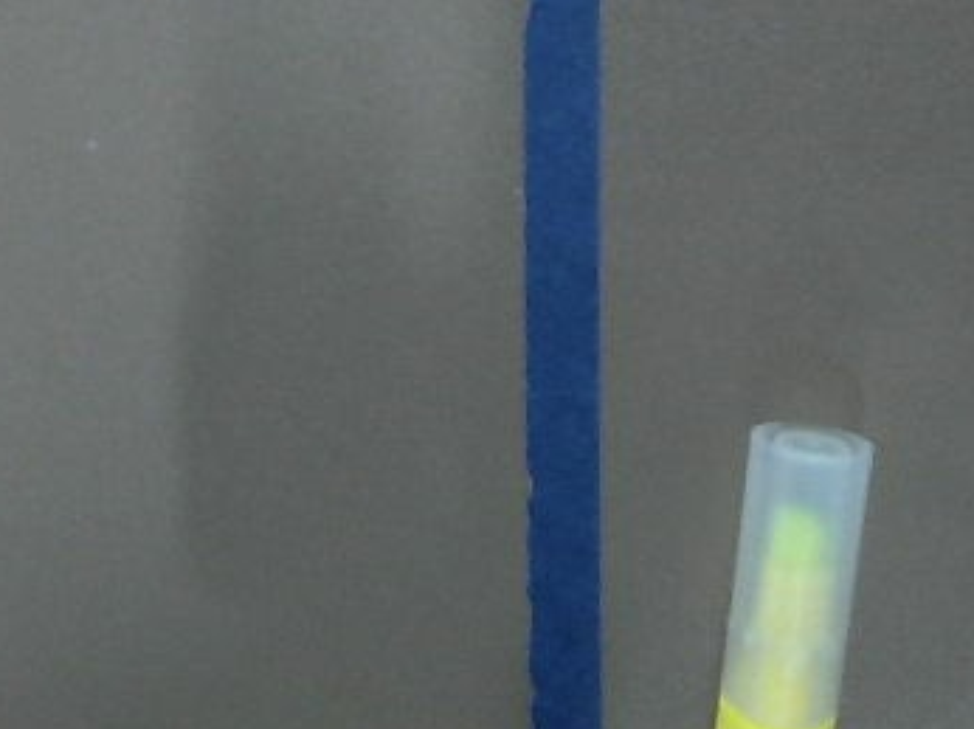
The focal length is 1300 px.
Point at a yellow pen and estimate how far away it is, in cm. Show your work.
Pixel: (803, 474)
Endpoints: (728, 647), (842, 661)
Size in pixels = sqrt((842 - 728)^2 + (661 - 647)^2) = 115 px
Real size ≈ 1.5 cm
Distance = focal length * real size / size in pixels = 1300 * 1.5 / 115 = 17.0 cm
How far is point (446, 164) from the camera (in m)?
0.174
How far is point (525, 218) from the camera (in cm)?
17.4
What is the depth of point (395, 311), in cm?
17.7
